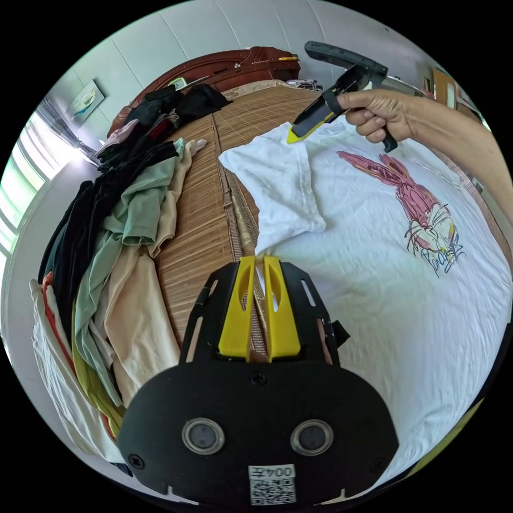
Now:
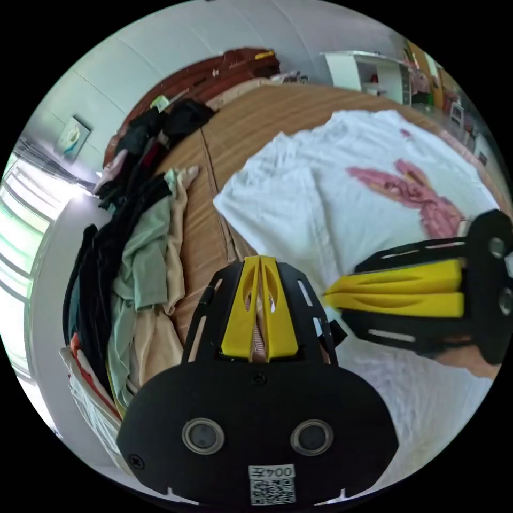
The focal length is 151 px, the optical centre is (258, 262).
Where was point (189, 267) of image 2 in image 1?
[183, 214]
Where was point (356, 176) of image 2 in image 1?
[344, 157]
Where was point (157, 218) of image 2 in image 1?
[161, 171]
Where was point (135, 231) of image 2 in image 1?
[137, 179]
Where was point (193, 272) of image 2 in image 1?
[187, 217]
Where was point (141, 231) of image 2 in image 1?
[143, 179]
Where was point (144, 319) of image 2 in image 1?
[127, 256]
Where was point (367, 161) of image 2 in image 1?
[356, 150]
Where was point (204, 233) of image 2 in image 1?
[204, 187]
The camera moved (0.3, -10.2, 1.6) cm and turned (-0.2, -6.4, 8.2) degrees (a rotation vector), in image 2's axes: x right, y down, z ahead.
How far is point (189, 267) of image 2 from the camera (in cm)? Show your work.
In image 1: (183, 214)
Lens distortion: too large to triangulate
Estimated depth ≈ 31.8 cm
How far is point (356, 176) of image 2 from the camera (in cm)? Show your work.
In image 1: (344, 157)
Lens distortion: too large to triangulate
Estimated depth ≈ 22.1 cm
